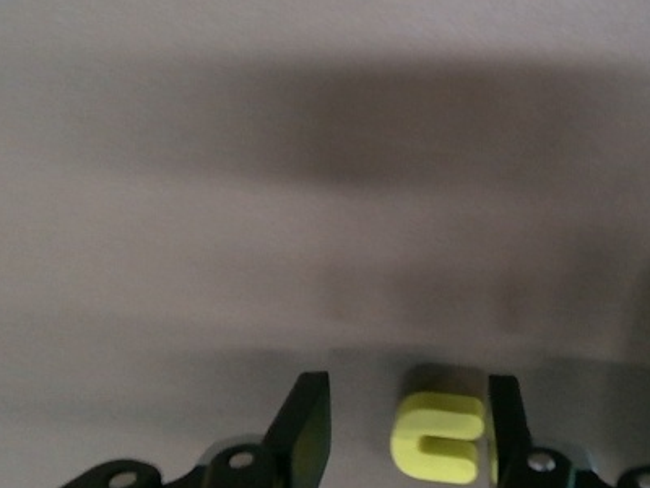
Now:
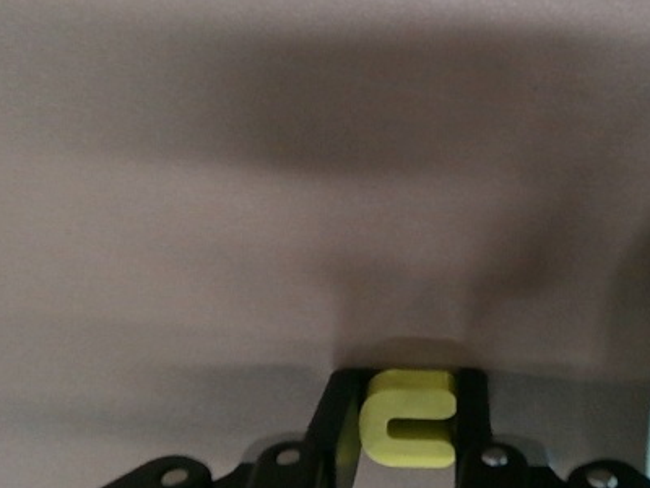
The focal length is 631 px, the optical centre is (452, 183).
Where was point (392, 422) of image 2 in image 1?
[423, 438]
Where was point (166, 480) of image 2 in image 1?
on the gripper
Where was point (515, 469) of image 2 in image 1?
on the gripper
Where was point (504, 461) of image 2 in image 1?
on the gripper
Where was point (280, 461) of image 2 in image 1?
on the gripper
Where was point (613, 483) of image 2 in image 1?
on the gripper
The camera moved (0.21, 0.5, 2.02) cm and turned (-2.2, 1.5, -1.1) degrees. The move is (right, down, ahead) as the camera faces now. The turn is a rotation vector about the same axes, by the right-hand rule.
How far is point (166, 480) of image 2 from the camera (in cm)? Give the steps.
Same point in image 1: it moves with the camera, so can't triangulate
Depth by eye ≈ 10.8 cm
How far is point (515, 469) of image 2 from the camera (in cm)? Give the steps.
Same point in image 1: it moves with the camera, so can't triangulate
Depth by eye ≈ 11.4 cm
